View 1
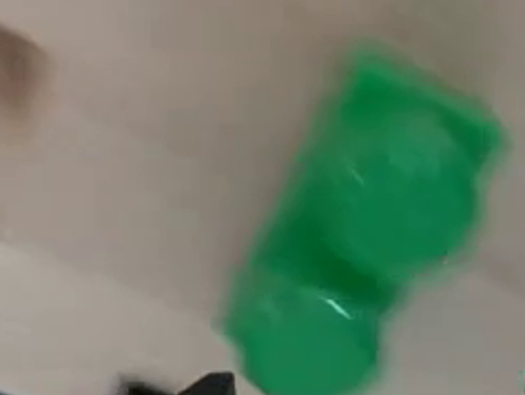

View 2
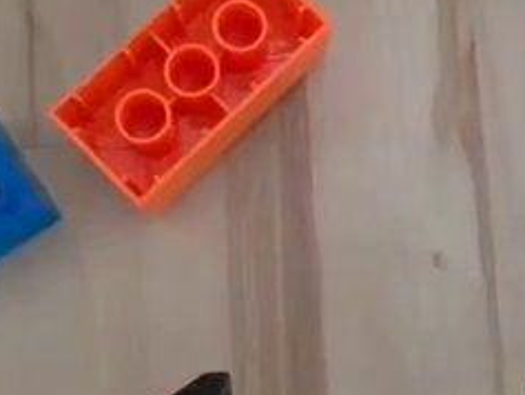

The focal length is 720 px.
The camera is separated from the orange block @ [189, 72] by 18.4 centimetres.
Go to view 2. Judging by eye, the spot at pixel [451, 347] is 18.5 centimetres from the camera.
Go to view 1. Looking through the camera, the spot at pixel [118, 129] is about 15.7 centimetres away.
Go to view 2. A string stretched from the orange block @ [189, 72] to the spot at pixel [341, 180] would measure 4.8 centimetres.
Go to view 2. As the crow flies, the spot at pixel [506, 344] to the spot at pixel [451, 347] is 1.5 centimetres.
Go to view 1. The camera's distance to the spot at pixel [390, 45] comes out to 14.4 centimetres.
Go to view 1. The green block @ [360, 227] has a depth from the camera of 12.0 centimetres.
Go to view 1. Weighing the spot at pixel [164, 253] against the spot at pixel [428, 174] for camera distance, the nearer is the spot at pixel [428, 174].
